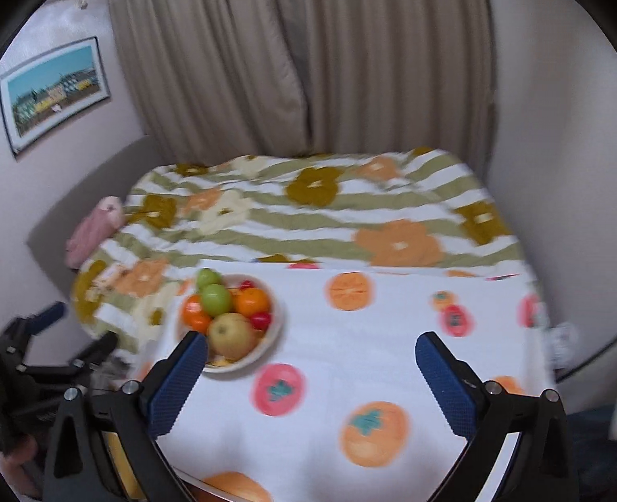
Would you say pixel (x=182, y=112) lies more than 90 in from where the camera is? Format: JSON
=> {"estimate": false}
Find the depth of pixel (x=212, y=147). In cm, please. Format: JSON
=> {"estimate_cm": 143.6}
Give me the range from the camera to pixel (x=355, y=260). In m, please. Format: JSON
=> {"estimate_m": 0.713}
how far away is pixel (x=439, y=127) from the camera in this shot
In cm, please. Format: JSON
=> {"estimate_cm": 109.8}
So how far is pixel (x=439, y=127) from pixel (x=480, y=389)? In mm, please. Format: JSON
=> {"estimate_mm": 1428}
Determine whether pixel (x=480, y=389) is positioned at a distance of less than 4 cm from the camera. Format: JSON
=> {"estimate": false}
